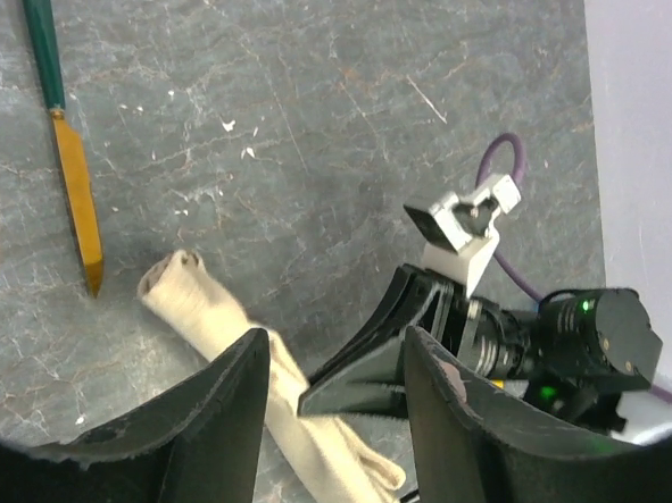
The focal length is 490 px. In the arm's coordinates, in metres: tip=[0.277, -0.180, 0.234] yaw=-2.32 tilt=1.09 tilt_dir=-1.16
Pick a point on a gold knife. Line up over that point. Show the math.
Gold knife: at (40, 22)
Going straight down, the gripper lands at: (132, 321)
Error right in the picture ≈ -0.061 m
Error up in the picture ≈ 0.178 m
Picture right, in the arm's axes = (cos(yaw), sin(yaw)) = (cos(-2.32), sin(-2.32)) = (-0.681, -0.732)
Picture up, in the arm's axes = (-sin(yaw), cos(yaw)) = (0.732, -0.681)
Move = error right × picture right + error up × picture up = -0.061 × (-0.681, -0.732) + 0.178 × (0.732, -0.681) = (0.172, -0.077) m
Goal = tip + move = (0.277, -0.180) + (0.172, -0.077) = (0.449, -0.257) m
Length of the move = √(0.172² + (-0.077)²) = 0.188 m
Lined up before the move (within 0.02 m)? 0.188 ≥ 0.02, so no
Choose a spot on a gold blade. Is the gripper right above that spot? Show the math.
Gold blade: at (66, 136)
Going straight down, the gripper lands at: (132, 321)
Error right in the picture ≈ -0.043 m
Error up in the picture ≈ 0.114 m
Picture right, in the arm's axes = (cos(yaw), sin(yaw)) = (cos(-2.32), sin(-2.32)) = (-0.681, -0.732)
Picture up, in the arm's axes = (-sin(yaw), cos(yaw)) = (0.732, -0.681)
Move = error right × picture right + error up × picture up = -0.043 × (-0.681, -0.732) + 0.114 × (0.732, -0.681) = (0.113, -0.046) m
Goal = tip + move = (0.277, -0.180) + (0.113, -0.046) = (0.390, -0.226) m
Length of the move = √(0.113² + (-0.046)²) = 0.122 m
Lined up (within 0.02 m)? 0.122 ≥ 0.02, so no
